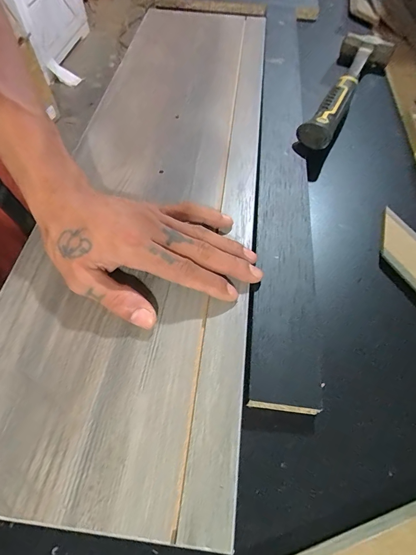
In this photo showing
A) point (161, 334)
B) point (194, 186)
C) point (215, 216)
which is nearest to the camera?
point (161, 334)

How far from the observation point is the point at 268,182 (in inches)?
13.19

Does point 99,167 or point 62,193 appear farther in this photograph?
point 99,167

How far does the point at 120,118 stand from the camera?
15.48 inches

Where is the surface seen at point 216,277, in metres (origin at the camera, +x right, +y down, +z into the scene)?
(0.006, 0.000, 0.252)

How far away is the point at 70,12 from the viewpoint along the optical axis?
2.05 m

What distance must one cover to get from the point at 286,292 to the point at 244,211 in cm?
9.1

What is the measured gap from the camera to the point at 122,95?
414 mm

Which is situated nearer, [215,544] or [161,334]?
[215,544]

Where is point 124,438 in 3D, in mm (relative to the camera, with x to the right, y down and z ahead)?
(-52, 101, 206)

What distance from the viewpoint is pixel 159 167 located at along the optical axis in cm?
34.3

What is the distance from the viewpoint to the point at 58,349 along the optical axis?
0.24 meters

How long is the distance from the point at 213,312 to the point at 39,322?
5.19 inches

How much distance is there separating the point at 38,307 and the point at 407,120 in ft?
1.55

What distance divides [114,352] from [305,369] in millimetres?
139

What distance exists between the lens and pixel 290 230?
300 mm

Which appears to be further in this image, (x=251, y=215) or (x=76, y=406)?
(x=251, y=215)

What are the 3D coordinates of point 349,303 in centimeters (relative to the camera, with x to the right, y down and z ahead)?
(11.9, 2.1, 27.6)

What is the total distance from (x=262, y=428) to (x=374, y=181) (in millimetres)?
289

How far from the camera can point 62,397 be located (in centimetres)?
21.9

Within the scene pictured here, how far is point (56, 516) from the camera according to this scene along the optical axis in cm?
18.4

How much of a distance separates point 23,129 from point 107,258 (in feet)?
0.40

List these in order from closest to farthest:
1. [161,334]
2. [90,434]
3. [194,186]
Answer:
1. [90,434]
2. [161,334]
3. [194,186]
